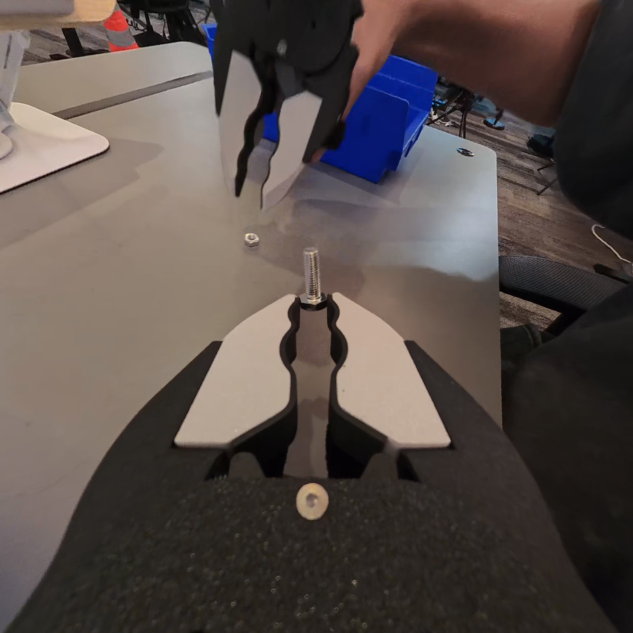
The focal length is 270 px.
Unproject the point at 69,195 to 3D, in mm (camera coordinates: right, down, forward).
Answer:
(-247, -120, 265)

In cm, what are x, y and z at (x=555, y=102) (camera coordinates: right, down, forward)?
(22.4, -20.1, 24.9)

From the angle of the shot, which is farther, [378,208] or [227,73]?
[378,208]

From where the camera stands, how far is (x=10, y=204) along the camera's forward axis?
24.6cm

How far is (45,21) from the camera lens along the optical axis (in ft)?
0.723

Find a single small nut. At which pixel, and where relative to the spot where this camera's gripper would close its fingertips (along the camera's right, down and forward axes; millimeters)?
[251, 239], offset (-66, -70, 132)

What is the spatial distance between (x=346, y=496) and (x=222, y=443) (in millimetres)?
31

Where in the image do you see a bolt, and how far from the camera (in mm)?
(311, 274), 130 mm

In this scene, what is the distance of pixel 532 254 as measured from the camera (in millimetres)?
1675

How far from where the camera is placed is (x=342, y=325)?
4.04 inches

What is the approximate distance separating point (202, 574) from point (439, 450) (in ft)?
0.168

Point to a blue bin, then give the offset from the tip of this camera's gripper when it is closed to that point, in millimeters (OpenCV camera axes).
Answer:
(376, 137), offset (78, -218, 194)

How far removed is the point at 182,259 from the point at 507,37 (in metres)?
0.333

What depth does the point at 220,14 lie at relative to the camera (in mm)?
170

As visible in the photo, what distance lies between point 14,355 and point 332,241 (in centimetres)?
27.0

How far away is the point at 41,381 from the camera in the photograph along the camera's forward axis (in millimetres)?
167

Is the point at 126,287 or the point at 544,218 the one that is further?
the point at 544,218

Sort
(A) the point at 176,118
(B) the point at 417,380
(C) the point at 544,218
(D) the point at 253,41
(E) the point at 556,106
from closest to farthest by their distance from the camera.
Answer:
(B) the point at 417,380, (D) the point at 253,41, (E) the point at 556,106, (A) the point at 176,118, (C) the point at 544,218

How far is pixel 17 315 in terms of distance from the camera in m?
0.188

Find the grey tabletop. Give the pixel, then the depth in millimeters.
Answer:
(103, 274), 220 millimeters

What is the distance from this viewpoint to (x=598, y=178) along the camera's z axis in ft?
0.771
